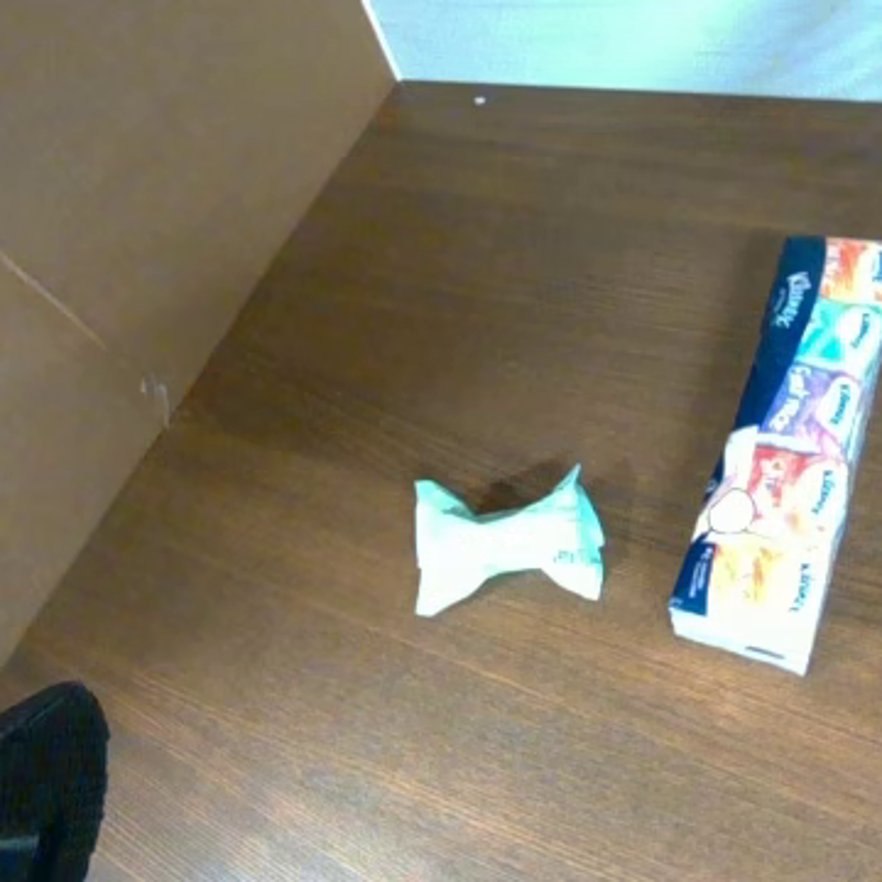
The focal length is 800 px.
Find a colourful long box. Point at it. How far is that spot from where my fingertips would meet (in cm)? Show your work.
Where the fingertips would meet: at (531, 725), depth ≈ 9.5 cm
Colourful long box: at (746, 603), depth ≈ 40.5 cm
Ahead = object depth - fingertip depth = 40.5 - 9.5 = 31.0 cm
Right of the fingertips ≈ 10.6 cm
Down from the fingertips ≈ 4.8 cm
Straight-line distance = sqrt(ahead^2 + right^2 + down^2) = sqrt(31.0^2 + 10.6^2 + 4.8^2) = 33.1 cm
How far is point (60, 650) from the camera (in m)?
0.57
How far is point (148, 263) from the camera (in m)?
0.61
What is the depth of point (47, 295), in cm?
54.5
